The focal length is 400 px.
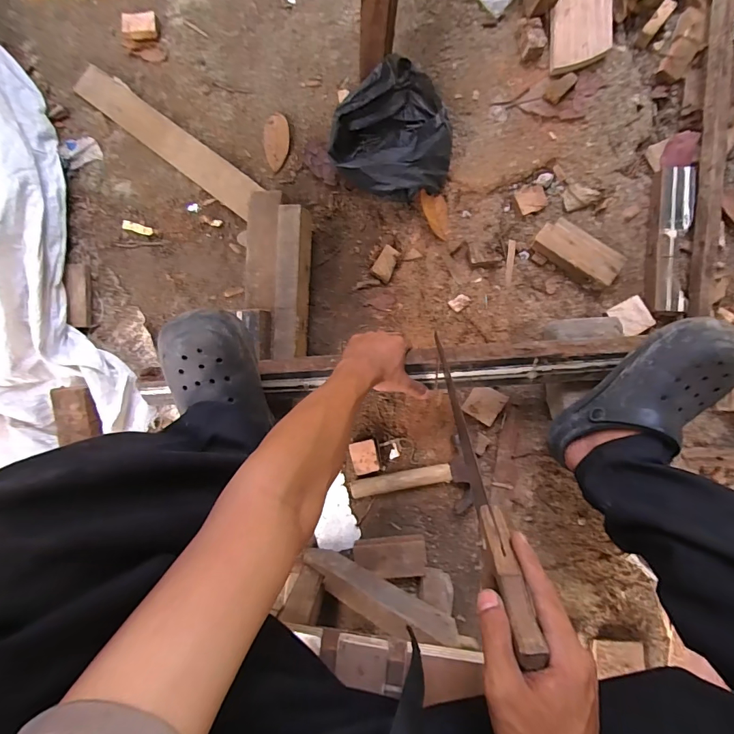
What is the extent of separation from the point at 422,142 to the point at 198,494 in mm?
629

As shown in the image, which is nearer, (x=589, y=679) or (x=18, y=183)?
(x=589, y=679)

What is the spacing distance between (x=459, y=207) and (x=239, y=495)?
634 millimetres

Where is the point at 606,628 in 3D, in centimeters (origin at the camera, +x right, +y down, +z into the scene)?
(39.7, 43.4, 66.8)

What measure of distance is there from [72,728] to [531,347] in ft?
1.907

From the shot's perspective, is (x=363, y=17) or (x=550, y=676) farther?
(x=363, y=17)

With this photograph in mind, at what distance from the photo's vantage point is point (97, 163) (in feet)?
2.362

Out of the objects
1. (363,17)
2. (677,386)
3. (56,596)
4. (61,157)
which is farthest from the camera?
(61,157)

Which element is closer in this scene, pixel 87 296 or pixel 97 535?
pixel 97 535

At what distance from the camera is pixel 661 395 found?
502 mm

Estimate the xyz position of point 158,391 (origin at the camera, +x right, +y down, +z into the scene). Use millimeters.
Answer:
(-314, 38, 607)

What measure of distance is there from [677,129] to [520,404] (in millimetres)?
571

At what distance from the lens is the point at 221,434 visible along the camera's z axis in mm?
491

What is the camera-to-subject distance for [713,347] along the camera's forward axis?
1.554 ft

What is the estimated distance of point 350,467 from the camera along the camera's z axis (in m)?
0.711

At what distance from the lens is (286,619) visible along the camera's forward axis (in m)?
0.510

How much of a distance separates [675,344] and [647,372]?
0.148 feet

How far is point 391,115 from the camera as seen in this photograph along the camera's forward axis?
2.255ft

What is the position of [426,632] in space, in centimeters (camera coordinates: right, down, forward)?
(7.2, 31.9, 48.4)

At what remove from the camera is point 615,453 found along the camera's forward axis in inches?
20.01

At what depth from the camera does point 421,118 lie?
69.4 centimetres

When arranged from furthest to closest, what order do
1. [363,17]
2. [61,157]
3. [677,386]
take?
[61,157] → [363,17] → [677,386]

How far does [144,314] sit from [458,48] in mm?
731
